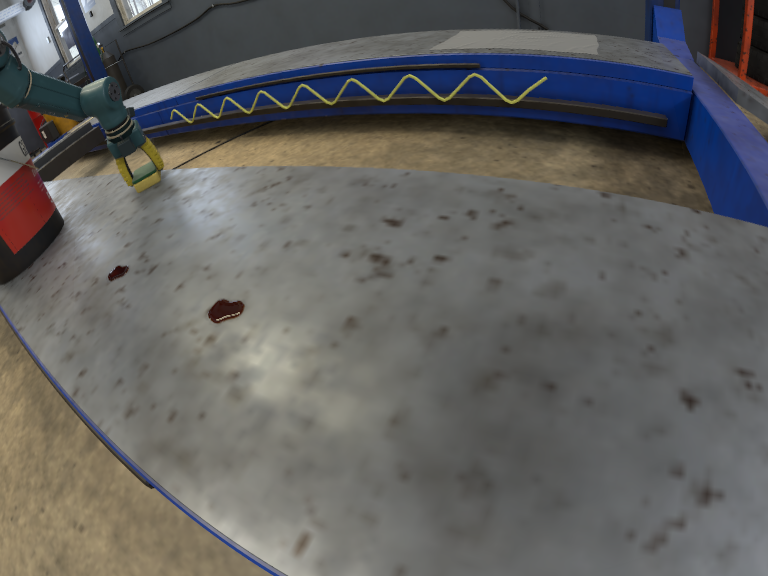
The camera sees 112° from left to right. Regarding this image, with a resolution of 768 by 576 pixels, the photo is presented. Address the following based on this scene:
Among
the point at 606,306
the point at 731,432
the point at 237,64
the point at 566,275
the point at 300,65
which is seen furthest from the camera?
the point at 237,64

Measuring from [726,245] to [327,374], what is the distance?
46.6 centimetres

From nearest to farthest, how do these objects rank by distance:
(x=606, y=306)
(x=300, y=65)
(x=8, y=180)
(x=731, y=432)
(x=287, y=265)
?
(x=731, y=432) → (x=606, y=306) → (x=287, y=265) → (x=8, y=180) → (x=300, y=65)

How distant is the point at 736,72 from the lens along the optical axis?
1.42m

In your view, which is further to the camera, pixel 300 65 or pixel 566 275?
pixel 300 65

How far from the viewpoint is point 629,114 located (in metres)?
0.94

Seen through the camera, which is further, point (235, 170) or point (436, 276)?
point (235, 170)

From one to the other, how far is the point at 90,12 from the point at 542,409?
6533 mm

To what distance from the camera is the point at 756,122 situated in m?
1.15

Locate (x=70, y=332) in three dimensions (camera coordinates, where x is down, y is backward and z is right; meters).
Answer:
(0.066, -0.453, -0.464)

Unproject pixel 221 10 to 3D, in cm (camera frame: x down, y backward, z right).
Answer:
(-274.5, -299.9, -160.8)

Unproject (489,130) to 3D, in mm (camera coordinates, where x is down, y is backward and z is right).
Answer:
(-564, -1302, 378)

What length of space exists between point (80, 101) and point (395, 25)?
9.037 feet

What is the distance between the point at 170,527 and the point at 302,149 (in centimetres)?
135.3

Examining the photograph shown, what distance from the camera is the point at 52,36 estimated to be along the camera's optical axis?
13.113 ft

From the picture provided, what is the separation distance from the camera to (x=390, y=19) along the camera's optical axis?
8.506 feet

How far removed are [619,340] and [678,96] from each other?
1.06 m

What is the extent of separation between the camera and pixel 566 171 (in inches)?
40.73

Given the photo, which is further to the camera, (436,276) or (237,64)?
(237,64)

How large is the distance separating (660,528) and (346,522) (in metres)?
0.22

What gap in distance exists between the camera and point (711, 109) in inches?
28.30

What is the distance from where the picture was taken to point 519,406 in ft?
0.91

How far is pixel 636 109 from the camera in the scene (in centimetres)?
94.6
